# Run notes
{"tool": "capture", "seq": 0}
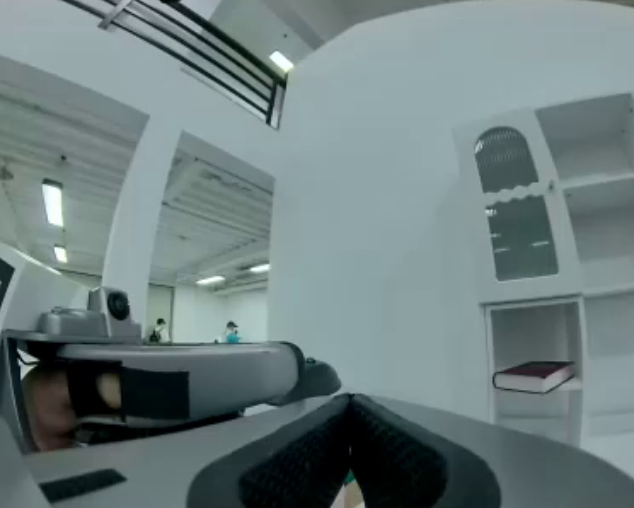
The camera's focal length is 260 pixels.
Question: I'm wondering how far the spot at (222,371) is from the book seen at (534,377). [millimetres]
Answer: 731

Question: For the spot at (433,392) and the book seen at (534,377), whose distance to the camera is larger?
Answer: spot at (433,392)

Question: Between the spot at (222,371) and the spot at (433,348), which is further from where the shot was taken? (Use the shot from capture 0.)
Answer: spot at (433,348)

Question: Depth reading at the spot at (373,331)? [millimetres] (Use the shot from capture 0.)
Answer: 1152

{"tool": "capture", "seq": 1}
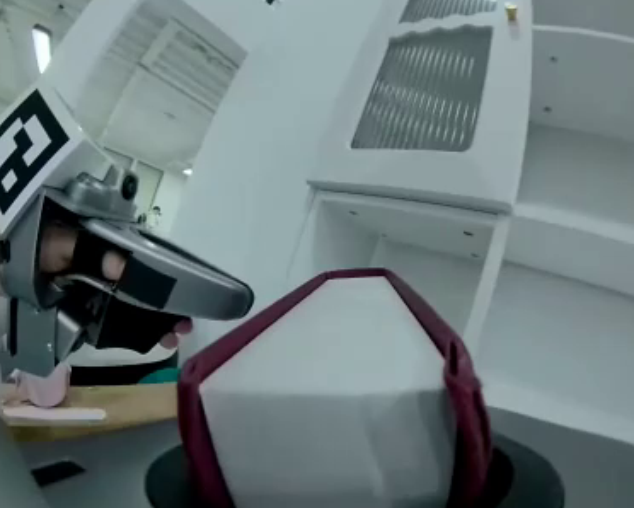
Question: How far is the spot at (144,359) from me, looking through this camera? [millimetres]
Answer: 753

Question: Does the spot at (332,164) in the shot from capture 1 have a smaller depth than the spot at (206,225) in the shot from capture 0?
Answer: yep

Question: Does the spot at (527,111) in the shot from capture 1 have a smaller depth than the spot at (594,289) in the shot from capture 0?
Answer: yep

